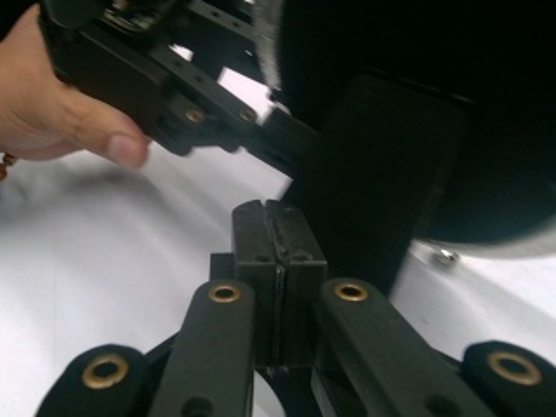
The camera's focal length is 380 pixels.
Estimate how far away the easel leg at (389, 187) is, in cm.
12.5
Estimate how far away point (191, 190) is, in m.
0.245
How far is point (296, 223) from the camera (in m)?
0.089
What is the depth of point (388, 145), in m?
0.127
